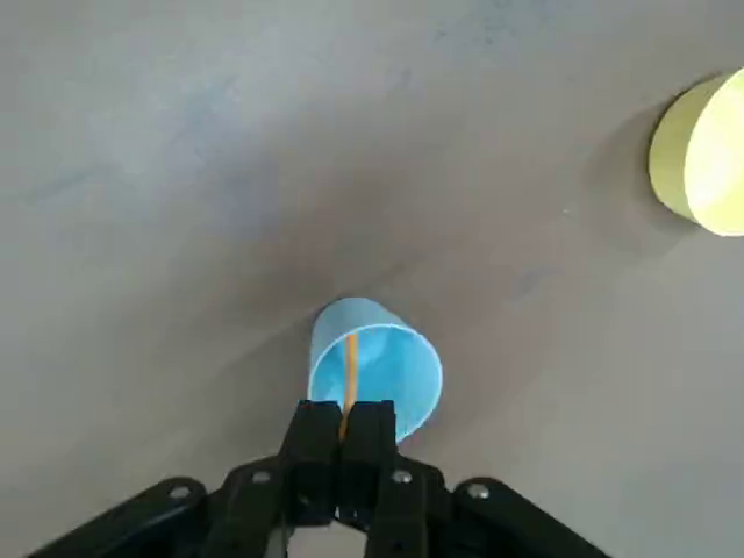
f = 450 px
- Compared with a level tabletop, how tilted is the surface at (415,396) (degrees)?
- approx. 86°
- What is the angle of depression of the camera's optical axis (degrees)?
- approx. 68°
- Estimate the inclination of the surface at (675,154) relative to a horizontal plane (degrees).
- approx. 75°
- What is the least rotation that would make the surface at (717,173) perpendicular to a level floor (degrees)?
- approx. 82°
